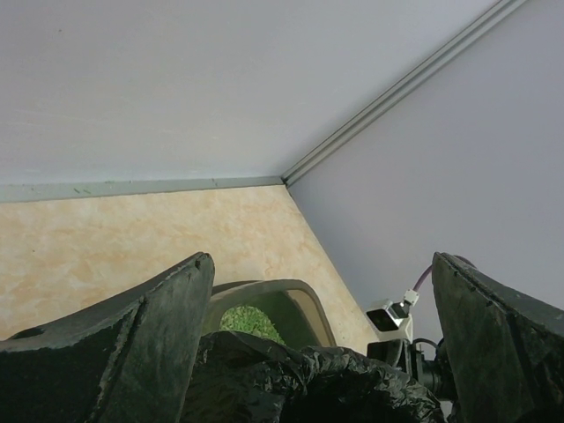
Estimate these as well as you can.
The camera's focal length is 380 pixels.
- For the surface at (287,42) and the surface at (202,241), which is farther from the camera? Reply in plain English.
- The surface at (202,241) is further.
- Would the surface at (217,107) be more than 390 mm from the camera in this shot?
- yes
- What's the camera's distance to the surface at (128,174) (mm)? Reply in plain English.
- About 569 mm.
- Range to the surface at (129,62) (mm)? Reply in plain English.
- Somewhere near 394 mm.
- How far is the surface at (109,85) from where the picture was taken (mm)? Reply in plain English.
- I'd say 410 mm.
